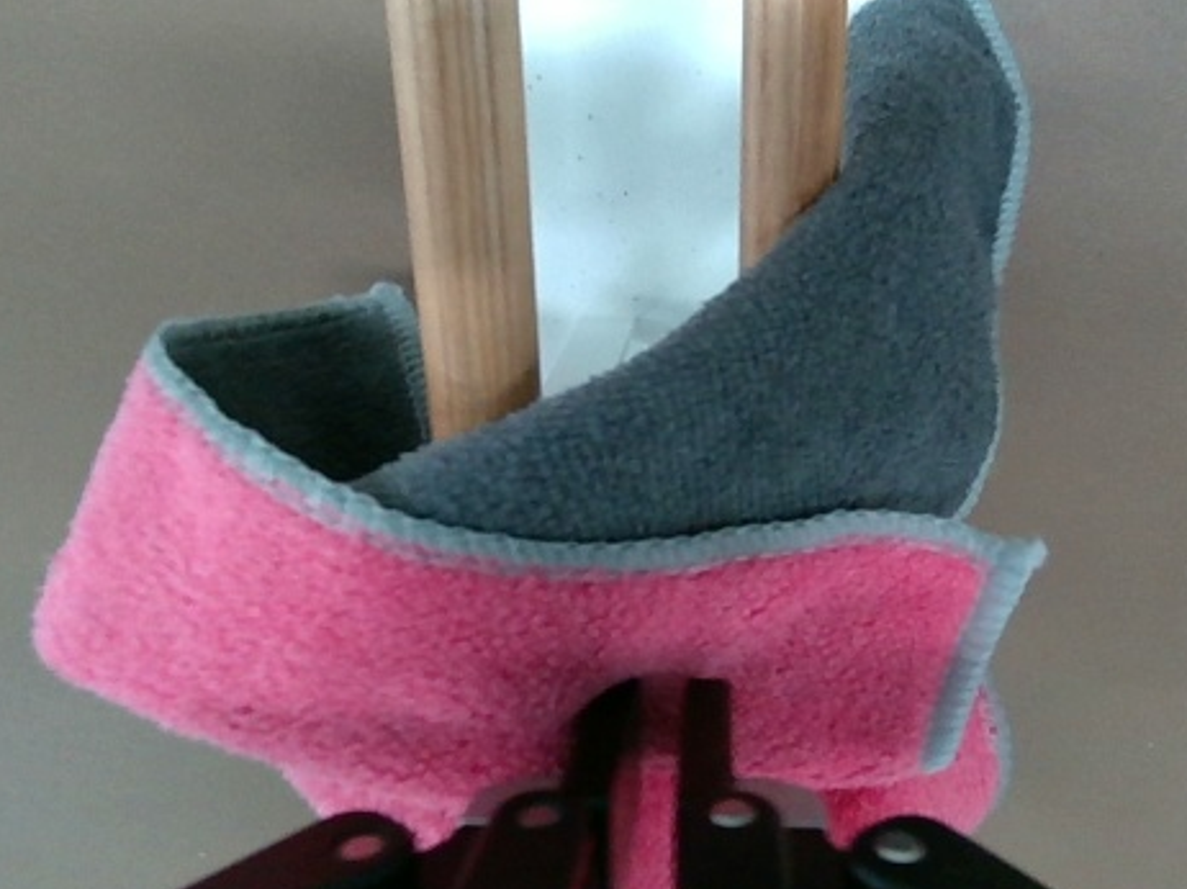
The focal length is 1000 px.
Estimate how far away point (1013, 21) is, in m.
0.228
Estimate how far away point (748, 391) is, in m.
0.125
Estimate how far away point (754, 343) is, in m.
0.127
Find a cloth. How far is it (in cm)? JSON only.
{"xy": [360, 605], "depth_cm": 11.3}
